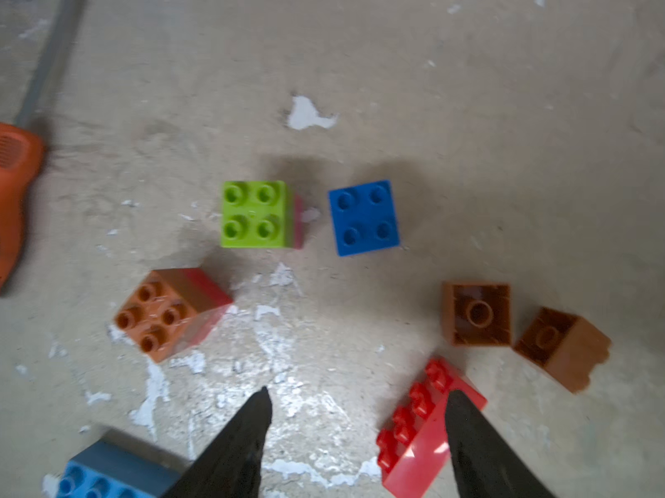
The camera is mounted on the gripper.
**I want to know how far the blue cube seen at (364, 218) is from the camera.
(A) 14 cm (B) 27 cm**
(A) 14 cm

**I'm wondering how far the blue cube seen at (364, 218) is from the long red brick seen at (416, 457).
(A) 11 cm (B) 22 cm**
(A) 11 cm

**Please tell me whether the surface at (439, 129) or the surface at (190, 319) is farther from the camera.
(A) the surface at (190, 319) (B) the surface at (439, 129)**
(B) the surface at (439, 129)

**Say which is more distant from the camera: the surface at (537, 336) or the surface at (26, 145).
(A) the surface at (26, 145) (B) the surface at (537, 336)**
(A) the surface at (26, 145)

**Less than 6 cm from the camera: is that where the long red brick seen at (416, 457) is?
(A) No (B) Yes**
(A) No

